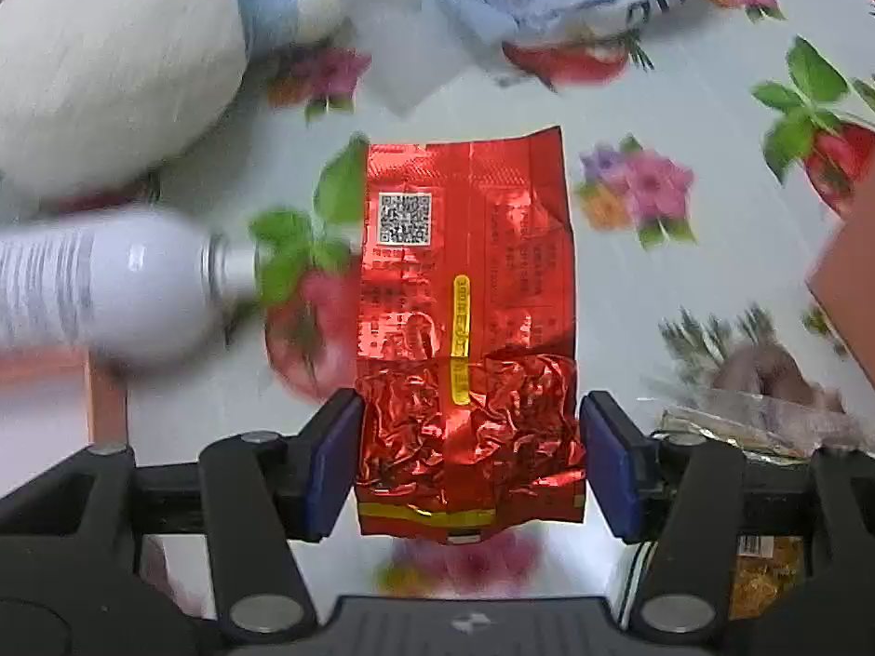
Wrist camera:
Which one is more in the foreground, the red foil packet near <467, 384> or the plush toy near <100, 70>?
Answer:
red foil packet
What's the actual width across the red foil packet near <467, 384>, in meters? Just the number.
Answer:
0.050
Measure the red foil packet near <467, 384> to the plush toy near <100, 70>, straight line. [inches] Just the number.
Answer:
7.5
